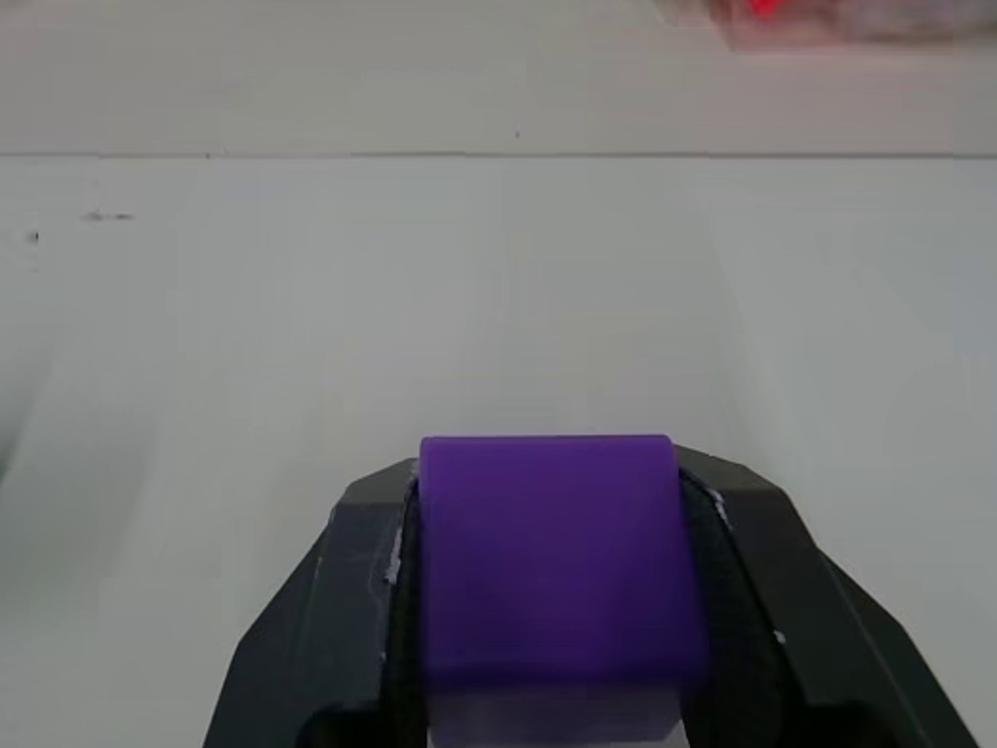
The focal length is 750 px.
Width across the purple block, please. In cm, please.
2.7 centimetres
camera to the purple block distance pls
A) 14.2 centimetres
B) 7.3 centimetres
B
